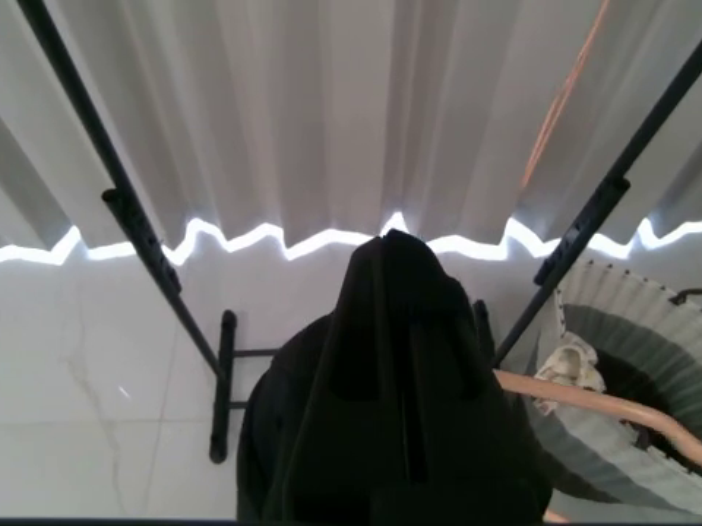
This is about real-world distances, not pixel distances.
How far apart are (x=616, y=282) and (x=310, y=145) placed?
767 mm

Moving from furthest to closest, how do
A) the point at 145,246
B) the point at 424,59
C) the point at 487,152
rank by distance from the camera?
the point at 487,152 > the point at 424,59 > the point at 145,246

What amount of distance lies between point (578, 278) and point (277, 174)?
0.77 m

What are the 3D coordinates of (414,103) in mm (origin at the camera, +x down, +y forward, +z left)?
(-369, 1102, -146)

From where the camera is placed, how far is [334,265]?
144.7 centimetres

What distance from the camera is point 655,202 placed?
4.517 ft

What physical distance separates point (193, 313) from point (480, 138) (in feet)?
2.95

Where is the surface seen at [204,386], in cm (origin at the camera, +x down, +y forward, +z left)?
(32.3, 123.2, 38.3)

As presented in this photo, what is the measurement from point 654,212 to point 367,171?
3.007ft

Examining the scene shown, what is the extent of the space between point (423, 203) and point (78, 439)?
108.1cm

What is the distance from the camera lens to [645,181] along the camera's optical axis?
1317 mm

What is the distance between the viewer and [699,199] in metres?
1.40

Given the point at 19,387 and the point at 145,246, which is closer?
the point at 145,246

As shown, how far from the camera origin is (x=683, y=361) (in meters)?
1.00

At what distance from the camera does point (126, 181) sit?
643mm

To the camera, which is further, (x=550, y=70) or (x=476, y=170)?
(x=476, y=170)

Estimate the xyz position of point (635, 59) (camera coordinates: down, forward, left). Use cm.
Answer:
(-43.0, 100.3, -59.8)

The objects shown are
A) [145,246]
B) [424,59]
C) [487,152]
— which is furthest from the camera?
[487,152]

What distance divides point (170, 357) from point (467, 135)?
3.141 ft

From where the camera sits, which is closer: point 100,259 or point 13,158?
point 13,158

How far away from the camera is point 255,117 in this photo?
1.11 metres

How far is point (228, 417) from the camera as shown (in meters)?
1.20

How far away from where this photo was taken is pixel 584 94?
42.46 inches
